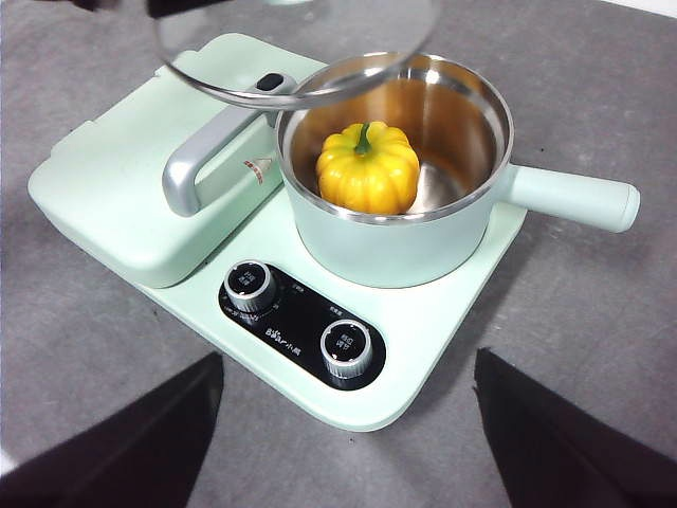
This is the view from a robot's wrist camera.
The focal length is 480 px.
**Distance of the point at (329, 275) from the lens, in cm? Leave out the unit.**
35.7

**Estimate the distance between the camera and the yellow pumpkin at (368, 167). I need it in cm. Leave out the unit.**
34.7

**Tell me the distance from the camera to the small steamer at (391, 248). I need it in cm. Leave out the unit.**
30.3

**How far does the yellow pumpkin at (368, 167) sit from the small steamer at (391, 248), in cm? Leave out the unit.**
7.4

